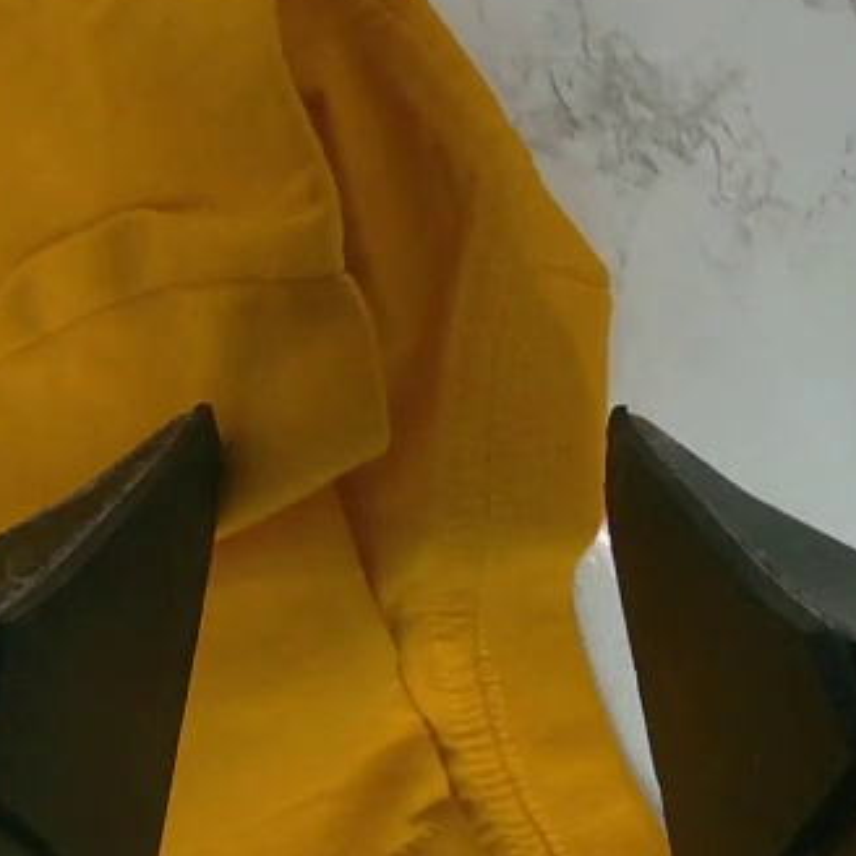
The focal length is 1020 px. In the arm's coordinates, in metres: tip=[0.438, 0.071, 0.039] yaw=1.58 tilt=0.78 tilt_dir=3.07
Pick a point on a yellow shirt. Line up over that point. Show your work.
Yellow shirt: at (105, 189)
Where the gripper would land: (403, 418)
Gap right in the image ~ -0.047 m
Gap up in the image ~ 0.037 m
Image right, in the arm's axes = (cos(yaw), sin(yaw)) = (cos(1.58), sin(1.58)) = (-0.009, 1.000)
Image up, in the arm's axes = (-sin(yaw), cos(yaw)) = (-1.000, -0.009)
Move = gap right * image right + gap up * image up = -0.047 * (-0.009, 1.000) + 0.037 * (-1.000, -0.009) = (-0.037, -0.047) m
Goal = tip + move = (0.438, 0.071) + (-0.037, -0.047) = (0.401, 0.024) m
Length of the move = sqrt((-0.037)**2 + (-0.047)**2) = 0.060 m
Lined up before moving (within 0.02 m)? 0.060 >= 0.02, so no
